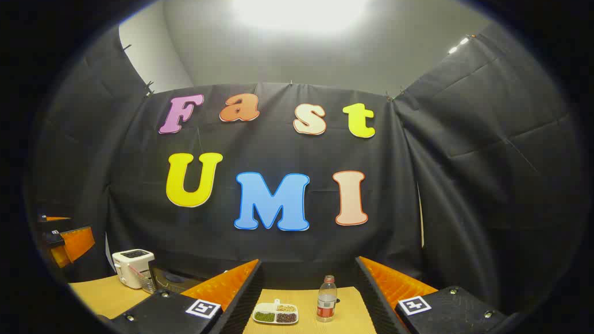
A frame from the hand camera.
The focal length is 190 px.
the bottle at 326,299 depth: 0.407 m.
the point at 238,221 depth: 0.753 m.
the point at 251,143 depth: 0.875 m.
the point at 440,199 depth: 0.653 m.
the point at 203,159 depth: 0.835 m.
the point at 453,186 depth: 0.600 m.
